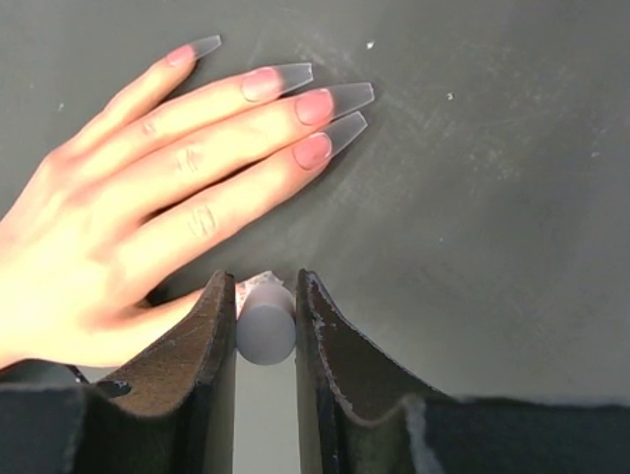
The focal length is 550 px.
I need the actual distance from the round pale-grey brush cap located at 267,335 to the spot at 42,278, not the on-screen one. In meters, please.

Straight-line distance, the round pale-grey brush cap located at 267,335 to the spot at 42,278: 0.104m.

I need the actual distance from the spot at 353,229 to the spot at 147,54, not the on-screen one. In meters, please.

Straight-line distance, the spot at 353,229 to the spot at 147,54: 0.103m.

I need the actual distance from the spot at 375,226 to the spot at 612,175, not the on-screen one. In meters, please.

Straight-line distance, the spot at 375,226 to the spot at 612,175: 0.064m.

